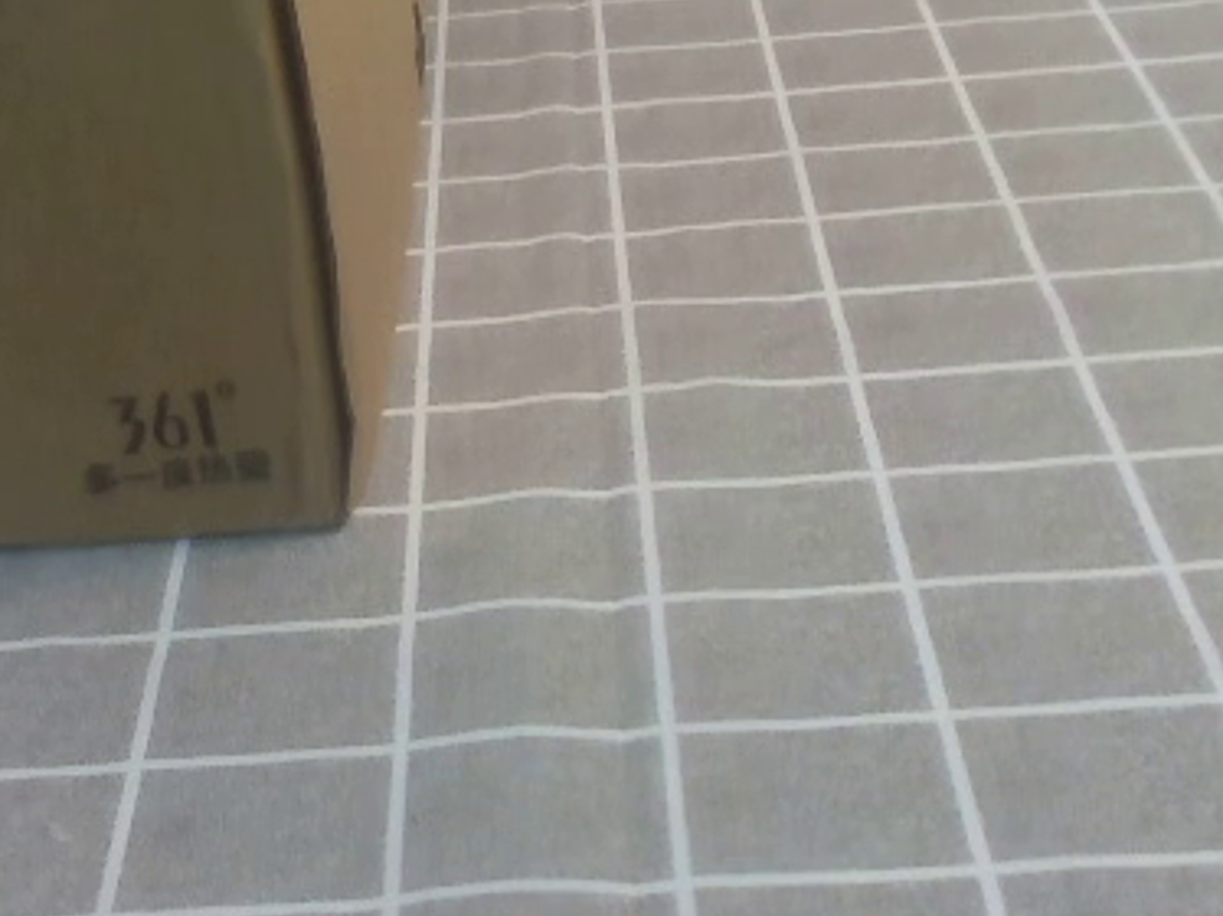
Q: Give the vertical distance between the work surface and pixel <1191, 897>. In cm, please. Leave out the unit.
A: 0.0
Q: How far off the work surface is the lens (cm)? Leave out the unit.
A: 22.7
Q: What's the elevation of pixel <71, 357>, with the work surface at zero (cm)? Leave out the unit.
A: 4.5
